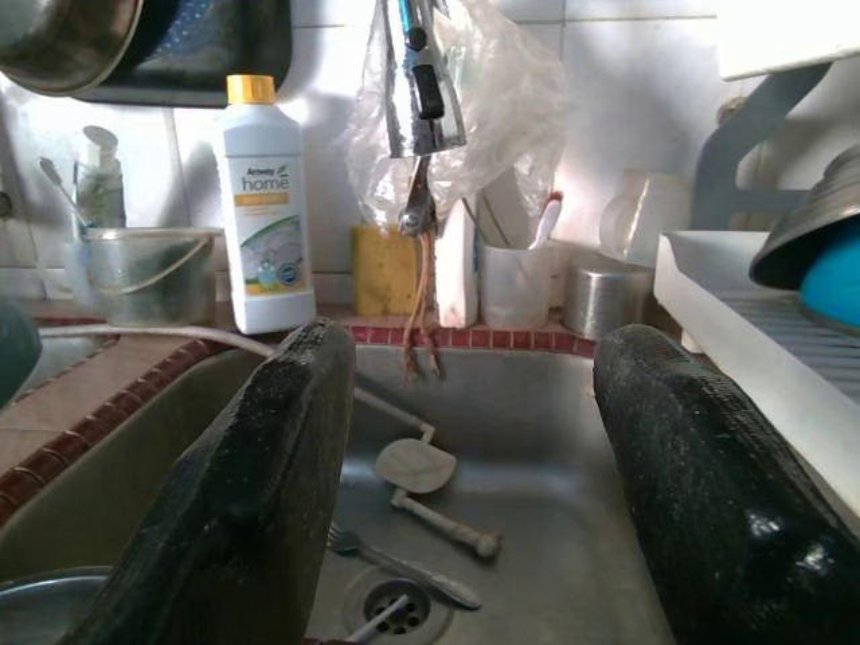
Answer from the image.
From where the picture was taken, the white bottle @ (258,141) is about 47 cm away.
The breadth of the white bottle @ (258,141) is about 7 cm.
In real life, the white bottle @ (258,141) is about 23 cm long.
